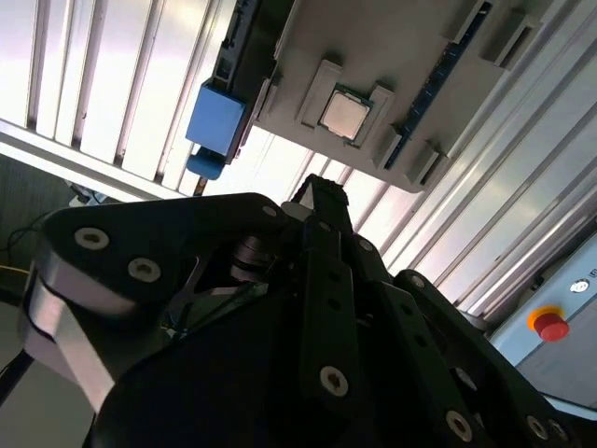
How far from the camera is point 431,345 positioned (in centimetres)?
8.5

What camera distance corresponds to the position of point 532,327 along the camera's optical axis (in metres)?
0.392

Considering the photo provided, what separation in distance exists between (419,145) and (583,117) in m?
0.143

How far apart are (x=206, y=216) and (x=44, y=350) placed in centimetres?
4.7

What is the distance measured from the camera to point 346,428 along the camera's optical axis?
64 mm

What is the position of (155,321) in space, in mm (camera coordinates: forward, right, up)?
(72, -27, -19)

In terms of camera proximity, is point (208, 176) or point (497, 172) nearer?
point (208, 176)

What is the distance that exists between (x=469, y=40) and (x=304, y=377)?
0.277m

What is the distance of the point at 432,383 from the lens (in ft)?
0.240

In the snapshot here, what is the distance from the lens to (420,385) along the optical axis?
0.072m

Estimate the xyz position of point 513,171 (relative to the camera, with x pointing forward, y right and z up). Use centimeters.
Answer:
(34.5, 20.4, 4.8)

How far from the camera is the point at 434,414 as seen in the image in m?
0.066

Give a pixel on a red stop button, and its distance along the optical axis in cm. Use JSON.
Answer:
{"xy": [550, 325], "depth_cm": 37.1}

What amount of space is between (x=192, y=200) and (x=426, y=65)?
10.22 inches

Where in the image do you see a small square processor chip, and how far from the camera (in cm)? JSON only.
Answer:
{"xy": [344, 112], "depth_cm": 30.4}

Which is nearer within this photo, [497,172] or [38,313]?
[38,313]

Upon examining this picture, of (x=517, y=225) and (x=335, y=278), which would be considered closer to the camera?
(x=335, y=278)

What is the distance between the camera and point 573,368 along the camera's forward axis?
44.0 centimetres

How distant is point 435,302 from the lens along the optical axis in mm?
112
